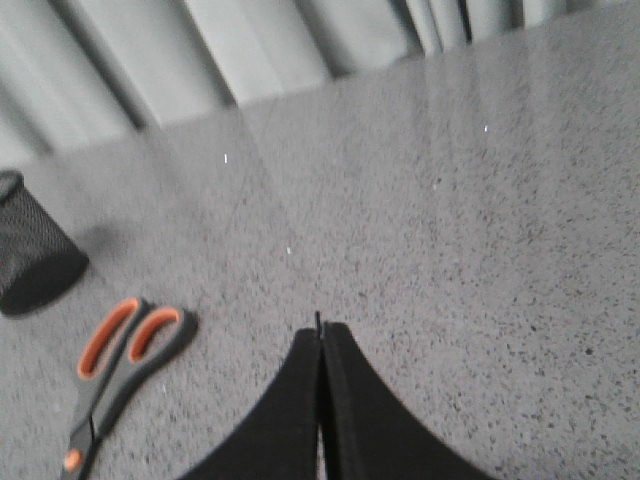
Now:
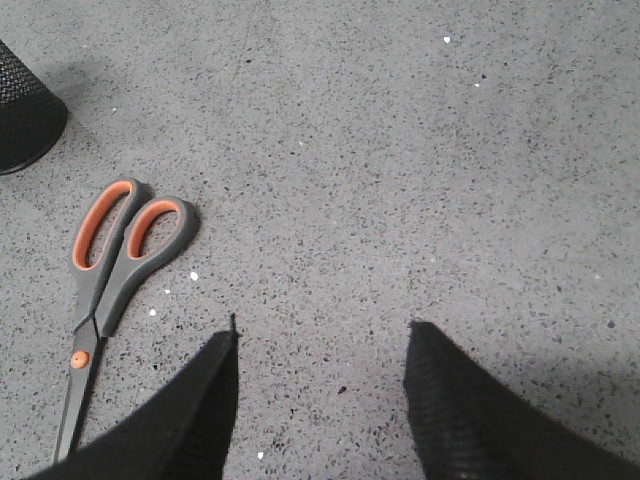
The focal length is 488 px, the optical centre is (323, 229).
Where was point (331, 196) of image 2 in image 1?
[316, 286]
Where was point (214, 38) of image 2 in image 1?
[217, 190]
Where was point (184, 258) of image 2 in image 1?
[181, 359]
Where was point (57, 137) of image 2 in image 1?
[77, 280]
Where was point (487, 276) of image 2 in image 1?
[464, 328]
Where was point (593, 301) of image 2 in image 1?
[566, 333]
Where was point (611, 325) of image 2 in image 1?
[587, 351]
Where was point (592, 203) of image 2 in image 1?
[548, 255]
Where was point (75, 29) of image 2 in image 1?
[103, 202]
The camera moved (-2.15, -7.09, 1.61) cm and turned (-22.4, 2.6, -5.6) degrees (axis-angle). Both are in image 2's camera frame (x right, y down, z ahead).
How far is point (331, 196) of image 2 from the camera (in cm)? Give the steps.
Same point in image 1: (316, 286)
Lens distortion: small
Without the rotation = (316, 286) rotated by (22.4, -2.6, 5.6) degrees = (297, 90)
Disparity in y = 90 - 196 = -106 px
Pixels from centre = 90 - 229 = -139 px
Depth = (focal length × move down - pixels from centre × move ahead) / disparity = (488 × (-7.09) - (-139) × 1.61) / (-106) = (-3459.92 - (-223.79)) / (-106) = -3236.13 / (-106) = 30.5 cm
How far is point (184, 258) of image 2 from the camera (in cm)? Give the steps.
Same point in image 1: (181, 359)
Lens distortion: small
Without the rotation = (181, 359) rotated by (22.4, -2.6, 5.6) degrees = (157, 150)
Disparity in y = 150 - 258 = -108 px
Pixels from centre = 150 - 229 = -79 px
Depth = (focal length × move down - pixels from centre × move ahead) / disparity = (488 × (-7.09) - (-79) × 1.61) / (-108) = (-3459.92 - (-127.19)) / (-108) = -3332.73 / (-108) = 30.9 cm
